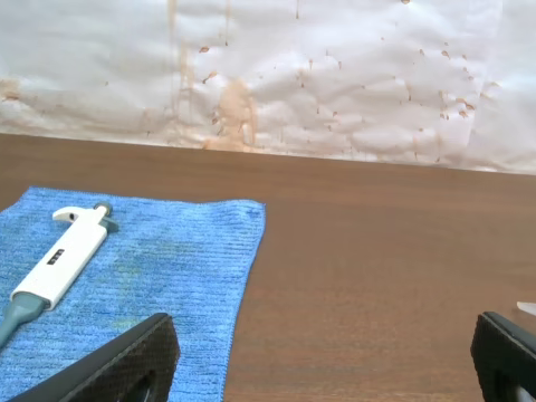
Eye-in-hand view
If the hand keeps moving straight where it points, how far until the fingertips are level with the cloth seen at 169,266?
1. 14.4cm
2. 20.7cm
2
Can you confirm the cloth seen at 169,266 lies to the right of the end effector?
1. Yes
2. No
2
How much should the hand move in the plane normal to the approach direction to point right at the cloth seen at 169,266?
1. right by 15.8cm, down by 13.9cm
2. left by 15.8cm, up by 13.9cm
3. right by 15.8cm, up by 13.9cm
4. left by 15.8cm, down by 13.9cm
4
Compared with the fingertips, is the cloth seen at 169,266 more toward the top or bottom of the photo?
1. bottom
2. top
2
